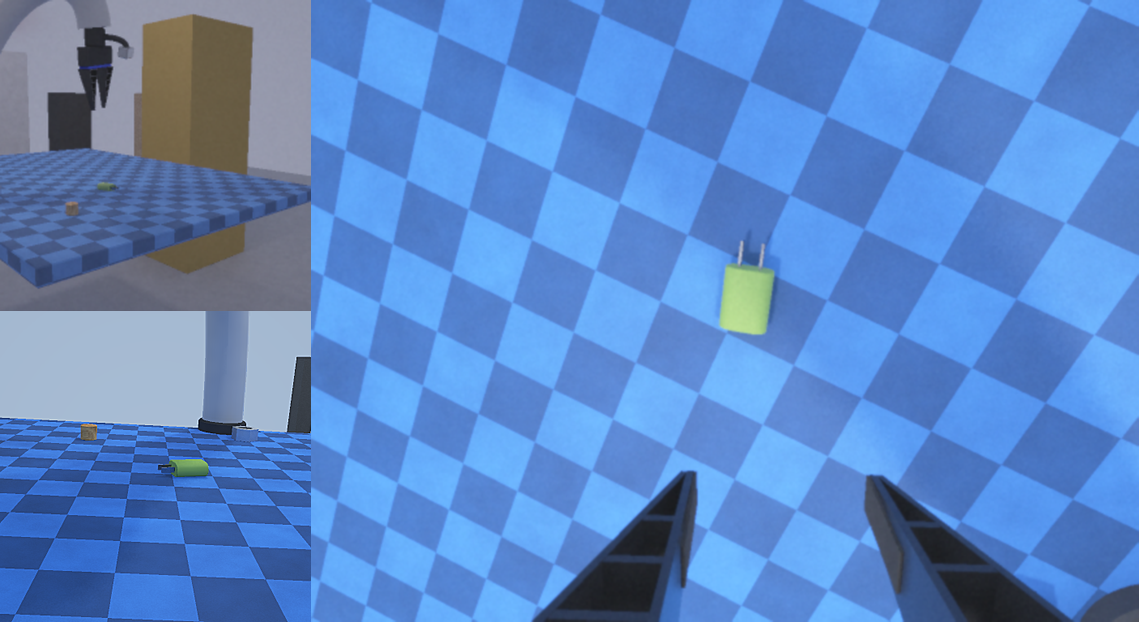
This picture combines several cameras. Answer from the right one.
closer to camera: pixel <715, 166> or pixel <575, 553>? Pixel <715, 166>
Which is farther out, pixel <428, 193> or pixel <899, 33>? Pixel <428, 193>
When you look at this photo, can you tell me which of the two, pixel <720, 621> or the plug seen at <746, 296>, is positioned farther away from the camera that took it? Pixel <720, 621>
